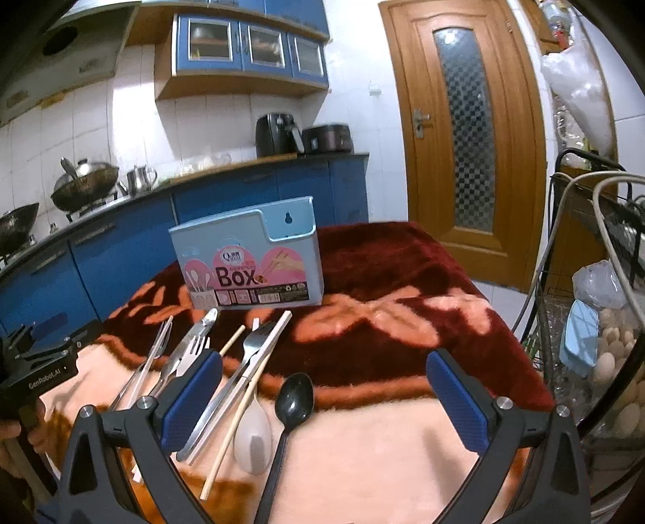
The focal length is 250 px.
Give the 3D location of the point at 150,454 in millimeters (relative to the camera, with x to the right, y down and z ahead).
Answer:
(-45, 45, 40)

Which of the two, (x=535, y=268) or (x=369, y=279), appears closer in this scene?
(x=369, y=279)

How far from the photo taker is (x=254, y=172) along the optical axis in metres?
0.892

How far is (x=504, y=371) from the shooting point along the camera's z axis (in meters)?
0.151

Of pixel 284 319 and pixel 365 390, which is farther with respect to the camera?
pixel 284 319

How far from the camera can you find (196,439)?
0.132 m

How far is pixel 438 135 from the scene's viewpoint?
3.712 feet

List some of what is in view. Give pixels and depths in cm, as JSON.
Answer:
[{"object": "black spoon", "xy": [292, 403], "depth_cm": 14.9}, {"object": "light blue utensil box", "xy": [250, 262], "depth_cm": 27.3}, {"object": "white spoon", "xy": [254, 439], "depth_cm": 13.7}, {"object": "knife", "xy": [184, 345], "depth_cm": 22.5}]

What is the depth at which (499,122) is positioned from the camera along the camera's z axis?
86.8 centimetres

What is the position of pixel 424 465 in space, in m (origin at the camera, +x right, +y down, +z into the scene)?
(0.060, 0.110, 0.106)

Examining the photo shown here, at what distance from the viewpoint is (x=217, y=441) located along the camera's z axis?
0.136 meters

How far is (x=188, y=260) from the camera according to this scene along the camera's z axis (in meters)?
0.285

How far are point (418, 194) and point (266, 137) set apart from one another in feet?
3.133

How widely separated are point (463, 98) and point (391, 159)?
2.054 feet

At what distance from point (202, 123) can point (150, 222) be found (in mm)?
844

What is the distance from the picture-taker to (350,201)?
1.457 m

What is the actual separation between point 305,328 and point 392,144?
1475mm

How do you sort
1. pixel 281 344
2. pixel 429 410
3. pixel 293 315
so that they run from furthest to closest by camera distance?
pixel 293 315 → pixel 281 344 → pixel 429 410
